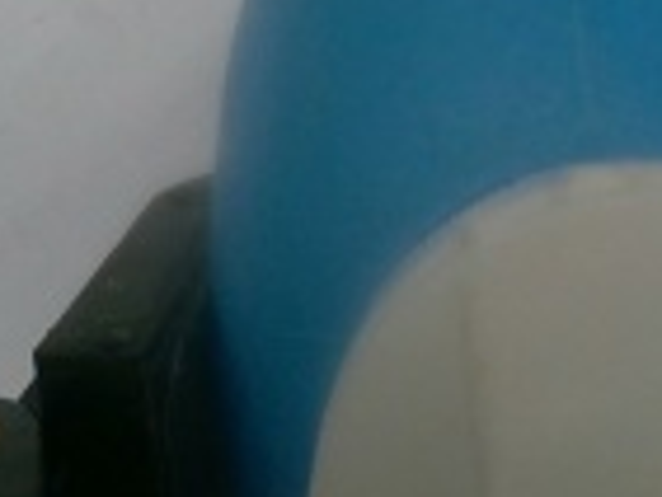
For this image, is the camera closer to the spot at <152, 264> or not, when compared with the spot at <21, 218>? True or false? true
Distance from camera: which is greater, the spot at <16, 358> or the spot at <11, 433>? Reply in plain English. That's the spot at <16, 358>.
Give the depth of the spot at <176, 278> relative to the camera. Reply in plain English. That's 8 cm.
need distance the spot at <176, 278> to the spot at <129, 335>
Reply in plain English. Best guess: 1 cm.
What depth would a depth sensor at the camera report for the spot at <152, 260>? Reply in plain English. I'd estimate 9 cm.
